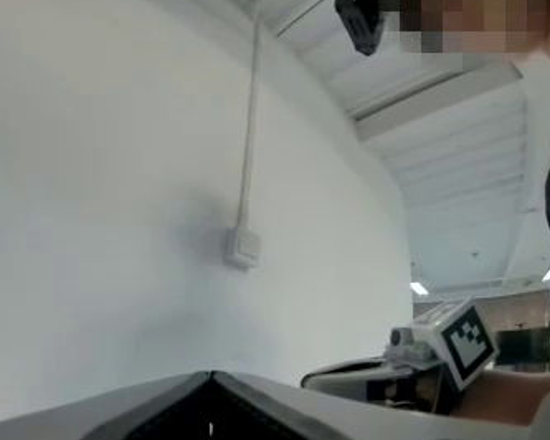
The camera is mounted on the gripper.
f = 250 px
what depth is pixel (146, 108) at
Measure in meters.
about 0.547 m
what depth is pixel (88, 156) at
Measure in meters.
about 0.407 m
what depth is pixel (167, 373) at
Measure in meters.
about 0.402 m
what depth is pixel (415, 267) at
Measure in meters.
about 4.137 m
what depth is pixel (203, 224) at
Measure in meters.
about 0.580 m
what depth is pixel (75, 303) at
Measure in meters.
about 0.317 m
